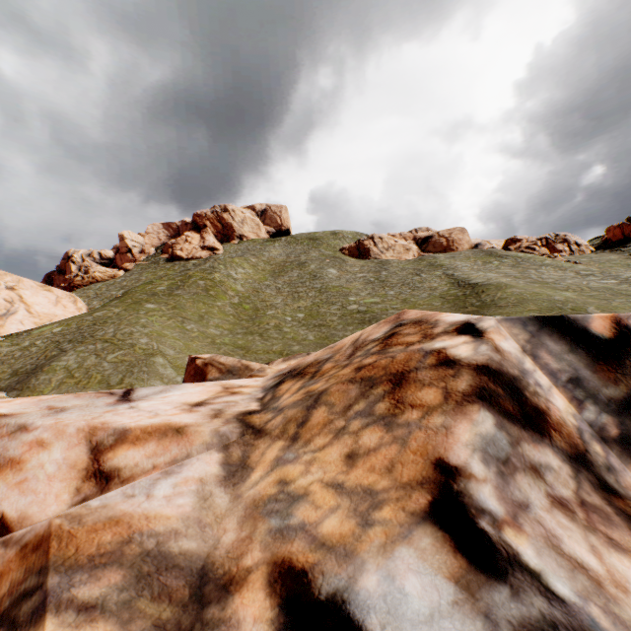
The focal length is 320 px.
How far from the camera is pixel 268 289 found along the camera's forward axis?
42.9 metres

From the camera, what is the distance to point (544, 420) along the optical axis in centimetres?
273

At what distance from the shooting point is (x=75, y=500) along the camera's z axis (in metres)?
3.07

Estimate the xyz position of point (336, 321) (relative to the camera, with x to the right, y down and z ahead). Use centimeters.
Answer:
(204, 62, 3033)

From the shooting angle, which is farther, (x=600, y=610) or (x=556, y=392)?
(x=556, y=392)

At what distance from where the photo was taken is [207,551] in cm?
233

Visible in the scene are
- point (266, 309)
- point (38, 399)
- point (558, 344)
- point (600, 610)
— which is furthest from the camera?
point (266, 309)

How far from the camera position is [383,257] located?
6072 cm

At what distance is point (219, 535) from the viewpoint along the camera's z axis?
95.6 inches

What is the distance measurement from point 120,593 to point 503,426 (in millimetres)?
2893

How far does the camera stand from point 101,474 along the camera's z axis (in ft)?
10.6

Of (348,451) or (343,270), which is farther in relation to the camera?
(343,270)

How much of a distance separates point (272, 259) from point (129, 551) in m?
62.5

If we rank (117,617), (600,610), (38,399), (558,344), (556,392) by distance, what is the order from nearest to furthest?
(600,610)
(117,617)
(556,392)
(558,344)
(38,399)

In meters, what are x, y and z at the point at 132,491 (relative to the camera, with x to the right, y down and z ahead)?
(-1.50, 1.44, 2.59)

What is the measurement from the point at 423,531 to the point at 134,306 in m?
32.8

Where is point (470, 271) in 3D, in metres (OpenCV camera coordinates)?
(19.12, -5.40, 38.84)

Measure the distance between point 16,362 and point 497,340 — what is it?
27996 millimetres

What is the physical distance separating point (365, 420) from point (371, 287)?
3894 centimetres

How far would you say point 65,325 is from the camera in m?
25.7

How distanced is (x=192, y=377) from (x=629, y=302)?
96.7ft

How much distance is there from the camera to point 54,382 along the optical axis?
55.8ft

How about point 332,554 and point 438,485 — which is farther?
point 438,485
